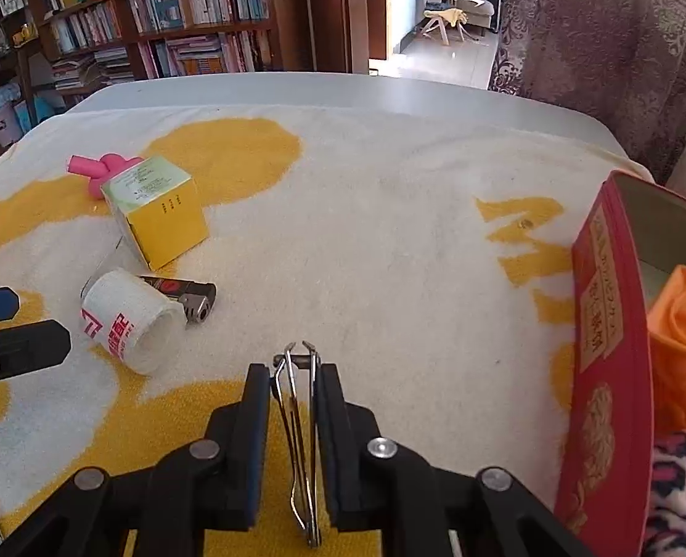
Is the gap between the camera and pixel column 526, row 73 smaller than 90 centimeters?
Yes

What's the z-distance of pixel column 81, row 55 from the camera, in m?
Roughly 1.397 meters.

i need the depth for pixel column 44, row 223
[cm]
Its depth is about 23.8 centimeters.

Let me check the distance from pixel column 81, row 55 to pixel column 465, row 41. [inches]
approx 123.4 inches

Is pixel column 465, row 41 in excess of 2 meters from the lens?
Yes

